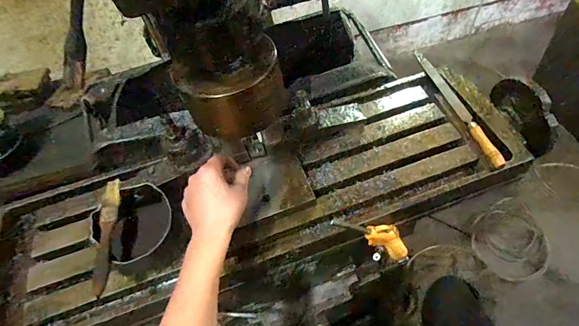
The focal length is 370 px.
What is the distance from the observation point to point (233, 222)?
1.426ft

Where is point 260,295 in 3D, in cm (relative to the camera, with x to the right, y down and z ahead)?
(-4.4, 21.4, 60.8)

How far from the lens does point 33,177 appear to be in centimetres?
126.8

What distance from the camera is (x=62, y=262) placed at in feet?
1.866

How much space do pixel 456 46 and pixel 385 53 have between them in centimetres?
52.6

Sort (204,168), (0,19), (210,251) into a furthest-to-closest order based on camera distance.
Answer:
(0,19)
(204,168)
(210,251)

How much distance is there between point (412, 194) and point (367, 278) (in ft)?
0.649

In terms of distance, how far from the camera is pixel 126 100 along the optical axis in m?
0.749

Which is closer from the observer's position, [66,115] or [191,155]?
[191,155]

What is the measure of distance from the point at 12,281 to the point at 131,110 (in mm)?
350

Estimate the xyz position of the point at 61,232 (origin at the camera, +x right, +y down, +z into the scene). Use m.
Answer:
(-0.342, 0.104, 0.594)

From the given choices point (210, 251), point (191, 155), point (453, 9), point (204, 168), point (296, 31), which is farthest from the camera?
point (453, 9)

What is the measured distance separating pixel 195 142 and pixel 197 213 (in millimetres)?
118

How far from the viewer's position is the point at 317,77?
2.106 feet

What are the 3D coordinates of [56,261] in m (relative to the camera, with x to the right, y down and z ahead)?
(-0.332, 0.141, 0.565)

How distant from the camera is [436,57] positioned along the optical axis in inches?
85.96

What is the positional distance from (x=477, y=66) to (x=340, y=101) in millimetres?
1836

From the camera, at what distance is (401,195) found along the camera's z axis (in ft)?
1.738

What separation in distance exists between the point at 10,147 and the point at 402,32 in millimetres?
1767

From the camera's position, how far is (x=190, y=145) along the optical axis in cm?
51.1

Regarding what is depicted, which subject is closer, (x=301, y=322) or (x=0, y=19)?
(x=301, y=322)

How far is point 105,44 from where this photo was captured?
170.1 cm

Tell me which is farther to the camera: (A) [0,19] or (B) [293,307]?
(A) [0,19]
